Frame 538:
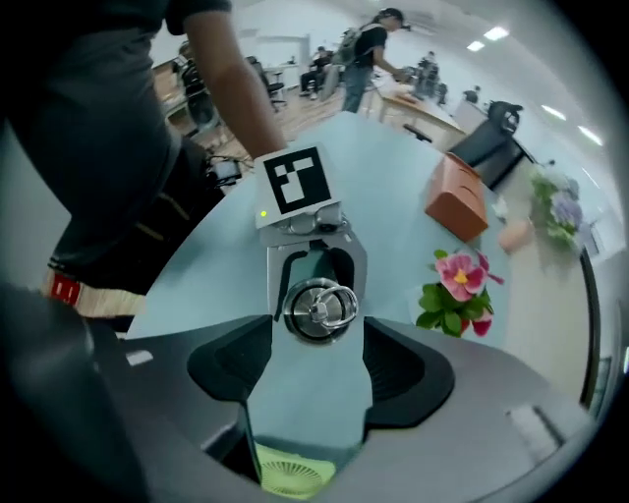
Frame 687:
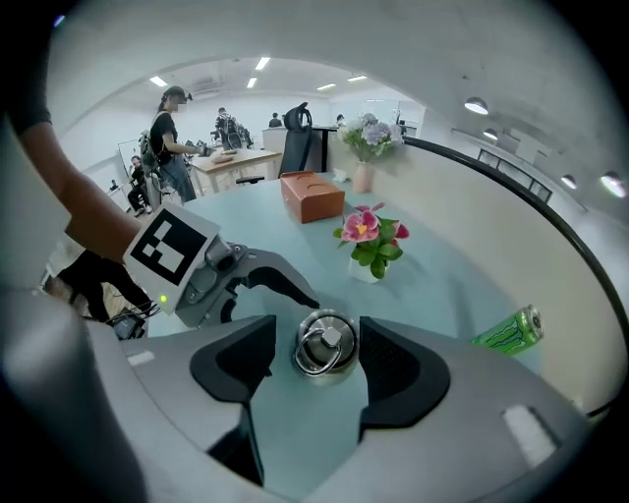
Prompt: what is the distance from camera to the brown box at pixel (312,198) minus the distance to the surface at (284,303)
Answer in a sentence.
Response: The range offset of the brown box at pixel (312,198) beyond the surface at (284,303) is 145 mm.

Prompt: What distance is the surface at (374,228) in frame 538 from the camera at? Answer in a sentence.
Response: The depth of the surface at (374,228) in frame 538 is 287 mm.

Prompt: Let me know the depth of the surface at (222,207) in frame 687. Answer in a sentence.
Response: The estimated depth of the surface at (222,207) in frame 687 from the camera is 500 mm.

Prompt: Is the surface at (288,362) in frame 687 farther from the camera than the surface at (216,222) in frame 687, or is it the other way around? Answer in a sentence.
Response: Of the surface at (288,362) in frame 687 and the surface at (216,222) in frame 687, the camera is farther from the surface at (216,222) in frame 687.

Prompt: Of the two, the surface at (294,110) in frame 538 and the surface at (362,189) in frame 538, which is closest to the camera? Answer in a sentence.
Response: Weighing the surface at (294,110) in frame 538 against the surface at (362,189) in frame 538 for camera distance, the nearer is the surface at (362,189) in frame 538.

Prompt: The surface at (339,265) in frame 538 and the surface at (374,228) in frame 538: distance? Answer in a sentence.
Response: In the real scene, the surface at (339,265) in frame 538 and the surface at (374,228) in frame 538 are separated by 126 mm, point to point.

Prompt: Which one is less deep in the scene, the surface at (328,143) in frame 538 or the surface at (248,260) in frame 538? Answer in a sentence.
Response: From the camera's viewpoint, the closer of the surface at (328,143) in frame 538 and the surface at (248,260) in frame 538 is the surface at (248,260) in frame 538.

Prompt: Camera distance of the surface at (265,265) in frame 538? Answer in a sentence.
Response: The surface at (265,265) in frame 538 is at a depth of 248 mm.

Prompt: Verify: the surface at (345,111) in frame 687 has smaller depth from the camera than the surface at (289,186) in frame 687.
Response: no

